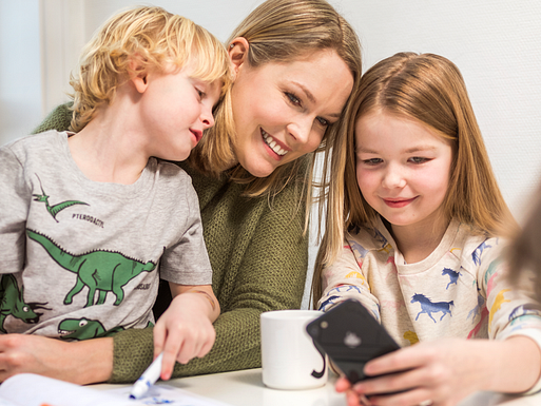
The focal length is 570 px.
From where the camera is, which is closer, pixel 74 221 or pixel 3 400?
pixel 3 400

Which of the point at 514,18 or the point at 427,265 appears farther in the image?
the point at 514,18

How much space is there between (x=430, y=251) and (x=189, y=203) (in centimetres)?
42

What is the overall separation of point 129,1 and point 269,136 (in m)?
0.91

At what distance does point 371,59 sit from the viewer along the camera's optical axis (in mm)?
1344

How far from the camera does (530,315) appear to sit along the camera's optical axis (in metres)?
0.69

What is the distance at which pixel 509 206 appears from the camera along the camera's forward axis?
121cm

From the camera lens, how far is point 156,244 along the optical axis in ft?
2.55

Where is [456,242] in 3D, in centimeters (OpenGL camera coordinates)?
(31, -6, -93)

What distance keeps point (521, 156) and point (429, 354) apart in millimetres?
804

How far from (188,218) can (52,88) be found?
2.98 feet

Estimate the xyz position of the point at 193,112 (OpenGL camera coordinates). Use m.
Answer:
(-0.11, 0.13, -0.80)

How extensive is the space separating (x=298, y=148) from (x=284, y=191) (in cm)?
9

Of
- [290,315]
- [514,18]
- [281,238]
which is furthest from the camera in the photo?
[514,18]

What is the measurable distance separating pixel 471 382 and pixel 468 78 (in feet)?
2.75

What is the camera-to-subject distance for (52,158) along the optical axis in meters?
0.75

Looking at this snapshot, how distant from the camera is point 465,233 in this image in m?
0.92

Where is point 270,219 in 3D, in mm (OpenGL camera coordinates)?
(0, -28, -946)

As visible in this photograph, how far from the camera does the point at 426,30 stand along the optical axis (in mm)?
1278

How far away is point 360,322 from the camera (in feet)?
1.82

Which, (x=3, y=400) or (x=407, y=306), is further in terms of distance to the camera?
(x=407, y=306)

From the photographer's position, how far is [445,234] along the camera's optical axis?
942 mm

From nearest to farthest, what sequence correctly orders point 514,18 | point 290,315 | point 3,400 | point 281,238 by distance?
point 3,400
point 290,315
point 281,238
point 514,18
